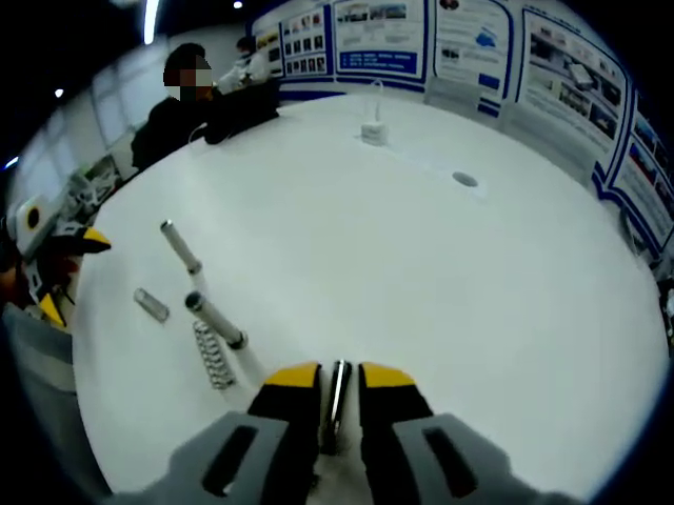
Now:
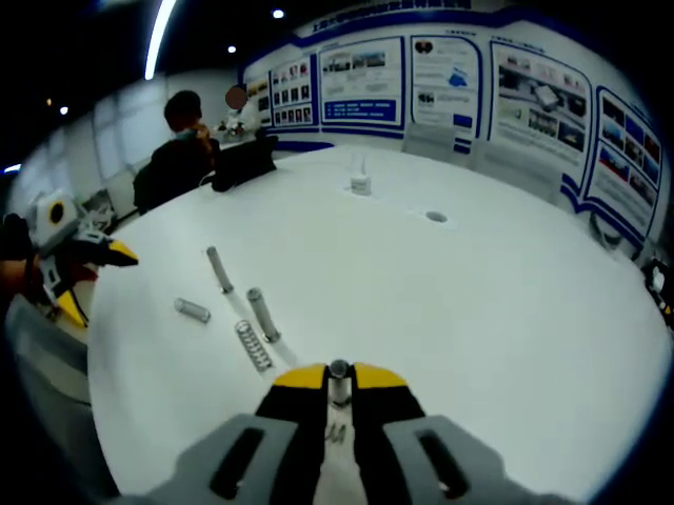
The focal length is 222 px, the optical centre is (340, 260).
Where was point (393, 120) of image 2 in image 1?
[413, 73]
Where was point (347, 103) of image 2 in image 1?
[364, 53]
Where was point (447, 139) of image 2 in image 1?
[471, 98]
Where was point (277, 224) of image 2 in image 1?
[266, 180]
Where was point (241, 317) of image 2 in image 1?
hidden
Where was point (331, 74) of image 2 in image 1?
[346, 24]
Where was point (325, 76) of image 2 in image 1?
[341, 26]
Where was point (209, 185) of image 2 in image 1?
[201, 140]
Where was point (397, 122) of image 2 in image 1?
[418, 75]
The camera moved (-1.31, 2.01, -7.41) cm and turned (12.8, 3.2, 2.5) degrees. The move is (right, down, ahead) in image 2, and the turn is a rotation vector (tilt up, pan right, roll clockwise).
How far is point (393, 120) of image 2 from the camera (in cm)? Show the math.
Same point in image 1: (413, 73)
Lens distortion: too large to triangulate
Depth by eye ≈ 186.7 cm
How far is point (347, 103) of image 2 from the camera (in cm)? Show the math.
Same point in image 1: (364, 53)
Lens distortion: too large to triangulate
Depth by eye ≈ 209.3 cm
